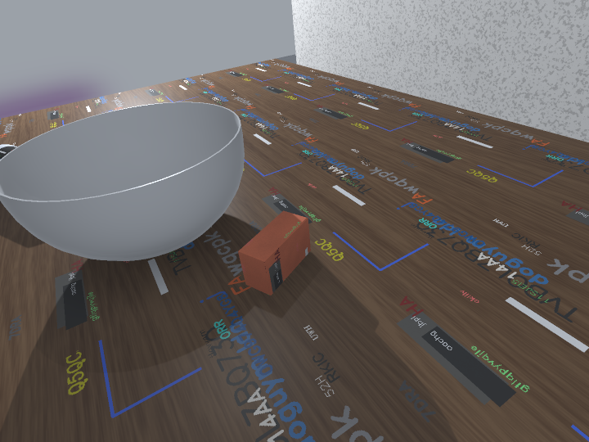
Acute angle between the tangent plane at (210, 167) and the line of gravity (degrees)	1°
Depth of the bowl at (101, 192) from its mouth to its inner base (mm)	79 mm
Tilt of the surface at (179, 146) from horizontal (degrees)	67°
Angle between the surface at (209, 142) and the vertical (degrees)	21°
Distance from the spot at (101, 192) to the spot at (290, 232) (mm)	207 mm
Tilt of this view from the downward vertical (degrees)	55°
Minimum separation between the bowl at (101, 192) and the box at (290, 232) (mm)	36 mm
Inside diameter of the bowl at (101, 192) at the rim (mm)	176 mm
